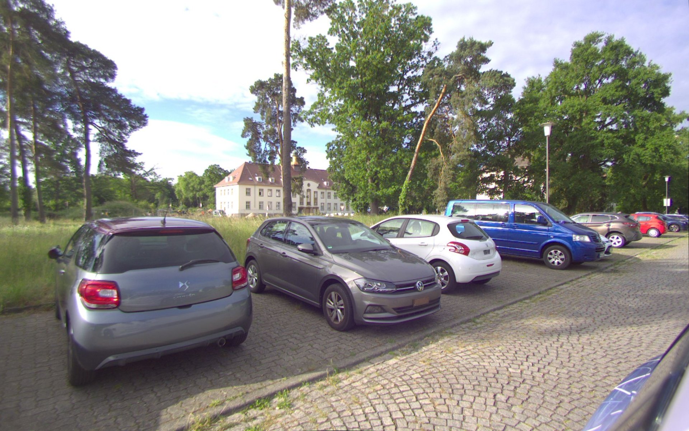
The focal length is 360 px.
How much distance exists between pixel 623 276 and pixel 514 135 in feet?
143

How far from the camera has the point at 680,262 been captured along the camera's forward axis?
10825 mm

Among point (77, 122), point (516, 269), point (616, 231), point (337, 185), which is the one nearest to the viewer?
point (516, 269)

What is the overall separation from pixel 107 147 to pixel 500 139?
5085cm

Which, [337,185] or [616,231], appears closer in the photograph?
[616,231]

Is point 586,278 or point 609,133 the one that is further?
point 609,133

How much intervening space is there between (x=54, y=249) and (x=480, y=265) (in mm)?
6698

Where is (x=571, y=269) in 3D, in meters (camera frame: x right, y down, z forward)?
(6.34, 1.52, 9.75)

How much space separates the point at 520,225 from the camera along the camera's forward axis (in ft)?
35.8

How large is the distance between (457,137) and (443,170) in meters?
4.50

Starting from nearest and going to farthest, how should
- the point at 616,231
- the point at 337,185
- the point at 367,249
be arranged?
the point at 367,249
the point at 616,231
the point at 337,185

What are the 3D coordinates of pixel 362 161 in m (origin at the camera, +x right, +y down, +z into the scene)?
(2.84, -5.99, 44.18)

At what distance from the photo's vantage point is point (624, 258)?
39.6 ft

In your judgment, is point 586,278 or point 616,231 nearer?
point 586,278

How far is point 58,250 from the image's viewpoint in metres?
4.46

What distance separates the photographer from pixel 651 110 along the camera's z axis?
154ft

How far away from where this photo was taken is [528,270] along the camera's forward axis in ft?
31.0

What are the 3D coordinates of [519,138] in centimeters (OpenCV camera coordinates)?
(2362, -923, 4684)

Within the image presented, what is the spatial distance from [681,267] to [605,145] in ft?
149

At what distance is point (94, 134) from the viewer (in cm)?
4127

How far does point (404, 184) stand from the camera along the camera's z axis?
4119 cm

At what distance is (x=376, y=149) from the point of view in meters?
41.2

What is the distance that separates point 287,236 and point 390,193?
120 ft
